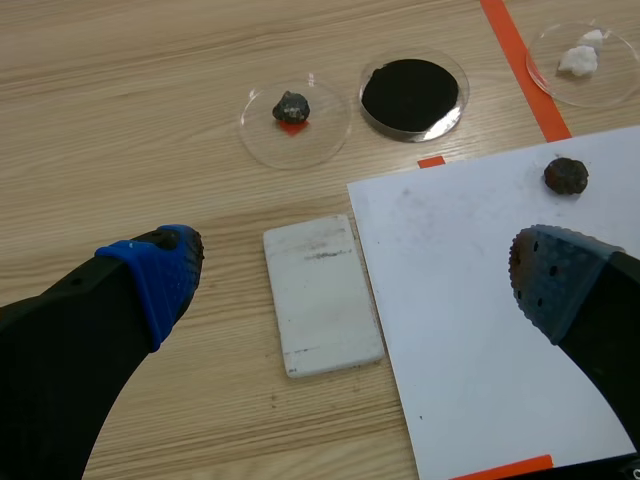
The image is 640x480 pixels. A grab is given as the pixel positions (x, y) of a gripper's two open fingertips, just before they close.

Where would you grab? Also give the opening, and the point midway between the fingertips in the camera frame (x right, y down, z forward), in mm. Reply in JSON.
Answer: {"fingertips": [[259, 307], [381, 279]], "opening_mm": 84, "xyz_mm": [-2, 32, 267]}

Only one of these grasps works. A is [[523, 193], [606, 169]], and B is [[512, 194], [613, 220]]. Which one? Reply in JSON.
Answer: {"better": "A", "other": "misses"}

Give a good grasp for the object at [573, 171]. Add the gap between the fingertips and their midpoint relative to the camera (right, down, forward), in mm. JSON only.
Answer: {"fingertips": [[528, 155], [602, 204]], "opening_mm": 60, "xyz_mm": [174, -49, 282]}

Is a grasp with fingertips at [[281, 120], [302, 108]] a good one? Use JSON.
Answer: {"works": false, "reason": "too_narrow"}

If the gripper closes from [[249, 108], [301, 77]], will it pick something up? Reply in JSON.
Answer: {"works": false, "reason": "misses"}

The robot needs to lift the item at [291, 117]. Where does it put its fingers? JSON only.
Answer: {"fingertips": [[285, 144], [299, 85]]}

